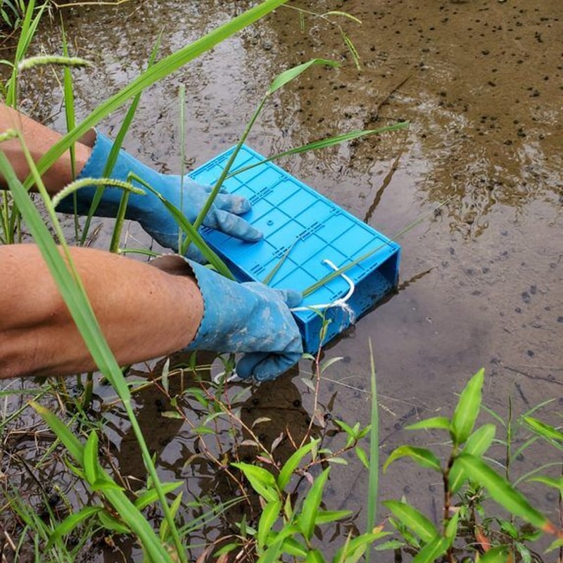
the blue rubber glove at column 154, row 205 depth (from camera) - 1.3m
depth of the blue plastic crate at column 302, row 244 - 1.3m
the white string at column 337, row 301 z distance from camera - 1.2m
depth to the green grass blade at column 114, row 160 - 1.1m
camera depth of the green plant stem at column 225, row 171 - 1.1m
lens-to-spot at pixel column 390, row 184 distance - 1.5m
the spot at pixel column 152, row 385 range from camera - 1.3m
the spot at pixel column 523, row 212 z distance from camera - 1.4m
